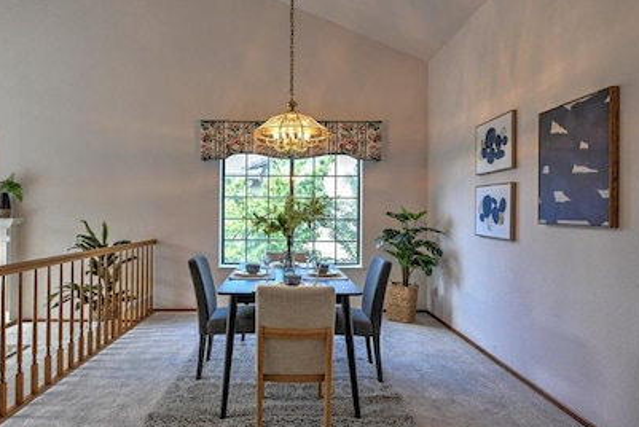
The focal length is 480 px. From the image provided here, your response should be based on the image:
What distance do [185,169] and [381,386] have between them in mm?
3367

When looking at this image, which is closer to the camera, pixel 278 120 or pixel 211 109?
pixel 278 120

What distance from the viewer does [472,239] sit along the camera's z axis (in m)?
4.44

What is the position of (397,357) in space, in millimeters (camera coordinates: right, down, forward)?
(615, 1157, 3930)

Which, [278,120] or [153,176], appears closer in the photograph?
[278,120]

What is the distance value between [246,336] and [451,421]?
2197 millimetres

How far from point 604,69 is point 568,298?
4.29 ft

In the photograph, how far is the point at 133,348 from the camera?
4.02 meters

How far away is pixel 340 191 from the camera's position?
5743 mm

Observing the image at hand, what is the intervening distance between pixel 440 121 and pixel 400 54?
99 centimetres

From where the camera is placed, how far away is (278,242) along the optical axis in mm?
5658

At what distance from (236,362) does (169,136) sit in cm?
290

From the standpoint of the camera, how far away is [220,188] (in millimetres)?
5513

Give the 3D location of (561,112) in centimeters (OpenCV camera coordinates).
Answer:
(144, -61, 298)

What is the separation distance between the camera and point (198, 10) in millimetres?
5437

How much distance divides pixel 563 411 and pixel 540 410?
4.6 inches

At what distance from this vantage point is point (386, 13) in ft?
15.8

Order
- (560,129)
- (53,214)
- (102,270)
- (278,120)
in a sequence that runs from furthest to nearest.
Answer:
(53,214) > (102,270) > (278,120) > (560,129)

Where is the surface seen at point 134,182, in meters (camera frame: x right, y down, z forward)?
(-2.14, -0.36, 5.42)

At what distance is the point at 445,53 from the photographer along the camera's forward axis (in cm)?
507

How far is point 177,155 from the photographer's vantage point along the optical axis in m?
5.45

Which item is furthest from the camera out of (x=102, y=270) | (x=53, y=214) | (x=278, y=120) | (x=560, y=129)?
(x=53, y=214)

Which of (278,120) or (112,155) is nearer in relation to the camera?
(278,120)
